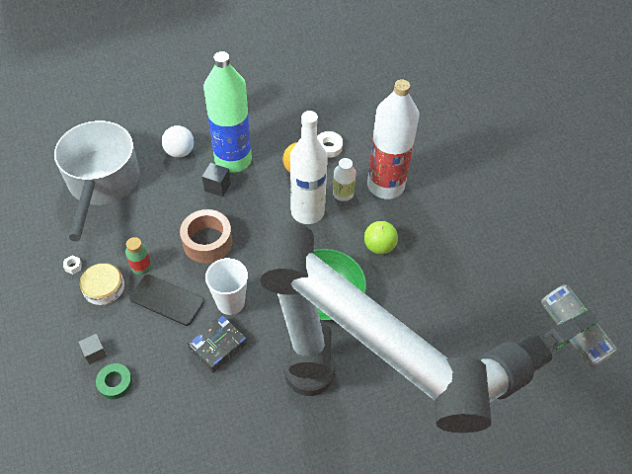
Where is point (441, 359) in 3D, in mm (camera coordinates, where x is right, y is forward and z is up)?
(172, 969, -168)

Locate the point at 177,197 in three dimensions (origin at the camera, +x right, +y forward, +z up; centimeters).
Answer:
(-31.6, 161.1, 9.1)

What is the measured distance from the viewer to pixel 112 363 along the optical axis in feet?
4.46

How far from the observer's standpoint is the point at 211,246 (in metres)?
1.48

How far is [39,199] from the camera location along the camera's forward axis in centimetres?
159.9

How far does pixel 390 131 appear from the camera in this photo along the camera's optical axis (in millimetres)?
1440

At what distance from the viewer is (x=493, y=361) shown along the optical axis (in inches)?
39.56

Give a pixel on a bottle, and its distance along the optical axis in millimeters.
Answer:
[308, 174], 1432 millimeters

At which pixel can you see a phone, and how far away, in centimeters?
[167, 299], 145.2 centimeters

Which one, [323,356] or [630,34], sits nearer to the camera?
[323,356]

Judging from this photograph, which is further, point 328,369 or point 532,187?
point 532,187

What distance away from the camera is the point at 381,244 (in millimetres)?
1487

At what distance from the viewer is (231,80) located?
1.45 m

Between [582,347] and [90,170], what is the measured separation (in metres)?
1.13

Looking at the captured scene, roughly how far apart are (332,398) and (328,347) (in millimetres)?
131

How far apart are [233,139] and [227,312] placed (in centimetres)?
39.0

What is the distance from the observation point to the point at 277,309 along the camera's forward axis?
1.45 m

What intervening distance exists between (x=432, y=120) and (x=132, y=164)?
2.400 ft

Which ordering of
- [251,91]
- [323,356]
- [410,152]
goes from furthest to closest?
[251,91] → [410,152] → [323,356]
